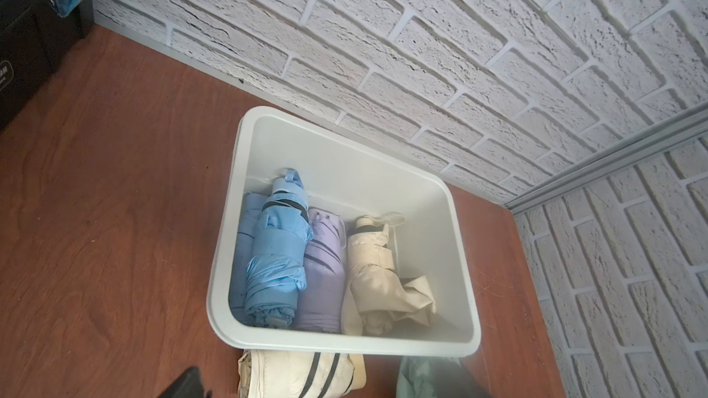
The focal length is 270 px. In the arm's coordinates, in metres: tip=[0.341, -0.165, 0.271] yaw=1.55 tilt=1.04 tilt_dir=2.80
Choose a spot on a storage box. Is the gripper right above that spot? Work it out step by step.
Storage box: at (359, 182)
Going straight down, the gripper lands at: (210, 374)
Offset right in the image ≈ 0.141 m
Offset up in the image ≈ 0.220 m
Image right, in the arm's axes = (cos(yaw), sin(yaw)) = (cos(1.55), sin(1.55)) = (0.021, 1.000)
Image up, in the arm's axes = (-sin(yaw), cos(yaw)) = (-1.000, 0.021)
Move = offset right × image right + offset up × image up = 0.141 × (0.021, 1.000) + 0.220 × (-1.000, 0.021) = (-0.217, 0.146) m
Target = tip + move = (0.341, -0.165) + (-0.217, 0.146) = (0.124, -0.019) m
Length of the move = √((-0.217)² + 0.146²) = 0.262 m
Lined up (within 0.02 m)? 0.262 ≥ 0.02, so no
